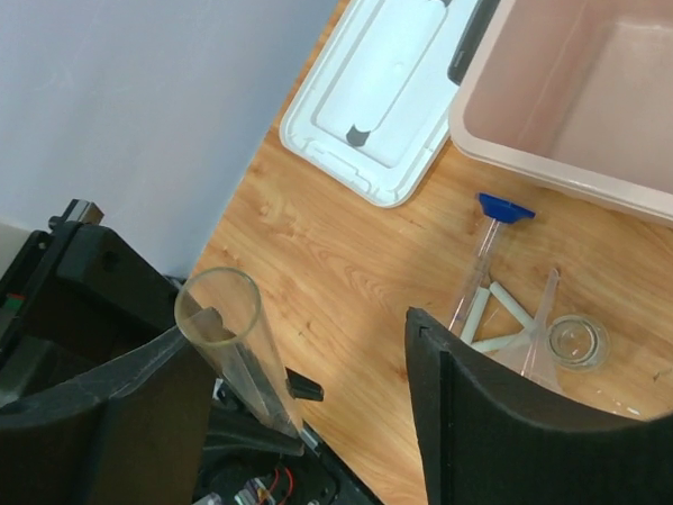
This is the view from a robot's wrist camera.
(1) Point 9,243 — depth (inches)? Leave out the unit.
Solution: 6.3
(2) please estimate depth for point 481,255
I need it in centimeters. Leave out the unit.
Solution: 46.7
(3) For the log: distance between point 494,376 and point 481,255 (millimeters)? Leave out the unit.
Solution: 393
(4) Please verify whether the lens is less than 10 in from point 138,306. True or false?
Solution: true
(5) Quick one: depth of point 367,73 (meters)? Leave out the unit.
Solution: 0.580
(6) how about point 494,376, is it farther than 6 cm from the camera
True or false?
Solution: true
